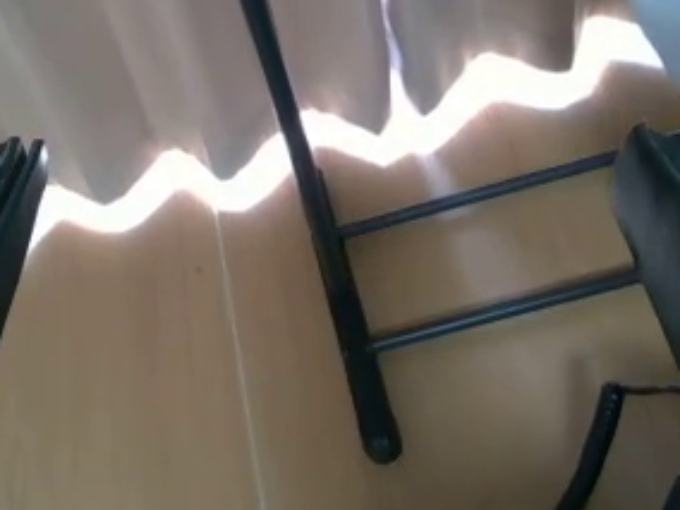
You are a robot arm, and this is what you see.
<question>What distance separates the point at (269, 149) from the camera?</question>
<answer>38 inches</answer>
<question>I'd like the distance from the camera to the point at (87, 494).</question>
<answer>33 inches</answer>
<question>What's the camera depth reading for the point at (58, 17)?</question>
<answer>29 inches</answer>
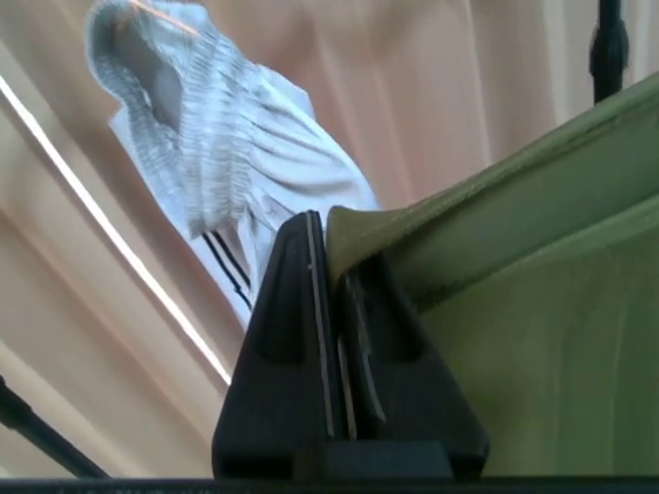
<question>What distance separates the point at (88, 244) from the camera?</question>
<answer>20 inches</answer>
<question>I'd like the distance from the camera to the point at (96, 400).</question>
<answer>25 inches</answer>
<question>What's the camera depth reading for the point at (420, 157)?</question>
<answer>26 inches</answer>
